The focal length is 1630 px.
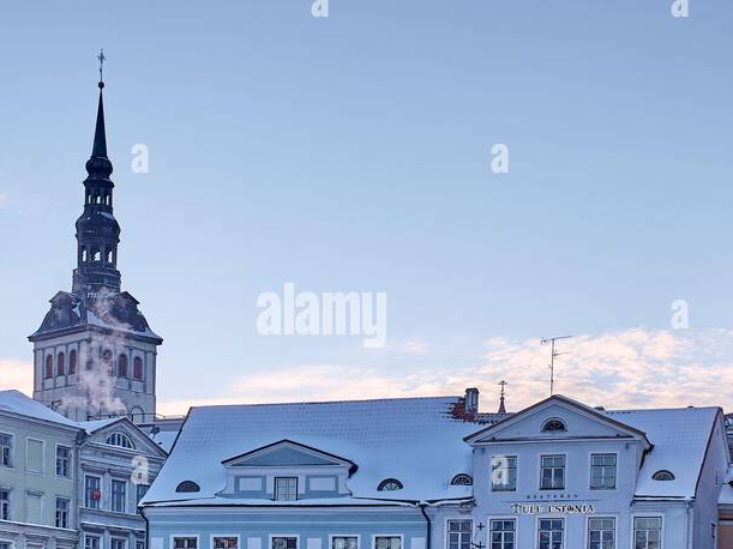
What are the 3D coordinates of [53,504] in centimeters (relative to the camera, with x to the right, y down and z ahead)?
(-1377, 1009, 7073)

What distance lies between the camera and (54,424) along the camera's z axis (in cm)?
7088

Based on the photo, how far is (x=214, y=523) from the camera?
70320 mm

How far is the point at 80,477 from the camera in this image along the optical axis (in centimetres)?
7281

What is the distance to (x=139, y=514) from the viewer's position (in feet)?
243

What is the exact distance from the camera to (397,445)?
235 feet

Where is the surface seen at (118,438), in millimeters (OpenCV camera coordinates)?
(-11704, 7707, 76068)

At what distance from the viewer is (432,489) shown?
68370 mm

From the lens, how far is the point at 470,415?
238 feet

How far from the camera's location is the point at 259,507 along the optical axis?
229 ft

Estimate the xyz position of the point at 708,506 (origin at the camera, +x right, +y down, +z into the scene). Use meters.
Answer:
(13.78, 9.36, 65.53)

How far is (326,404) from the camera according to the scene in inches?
2963
